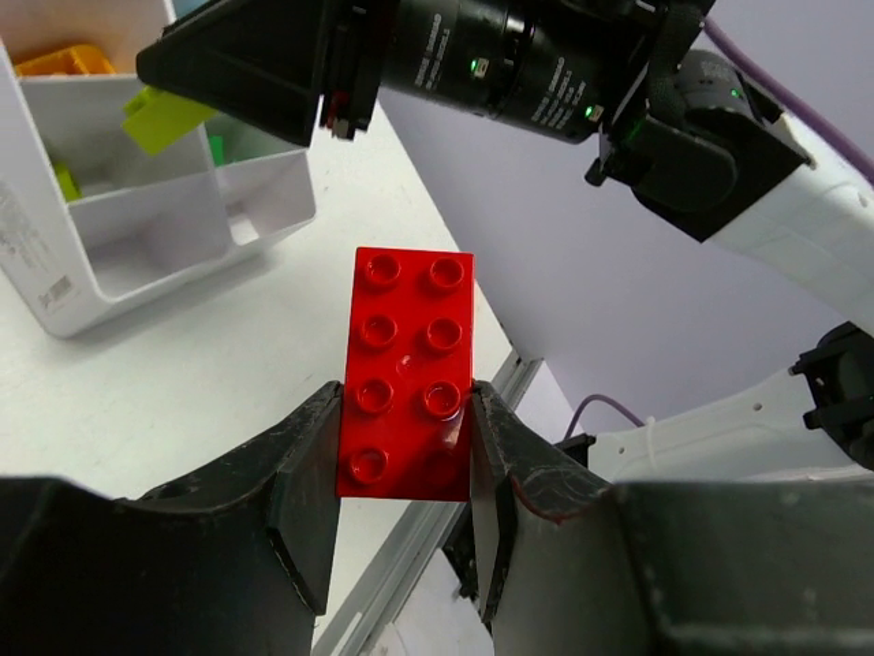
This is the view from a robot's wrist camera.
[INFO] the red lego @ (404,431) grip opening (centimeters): 3.3
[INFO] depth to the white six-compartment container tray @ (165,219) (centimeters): 35.9
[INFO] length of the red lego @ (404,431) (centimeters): 6.6
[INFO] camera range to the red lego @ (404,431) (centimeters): 13.5
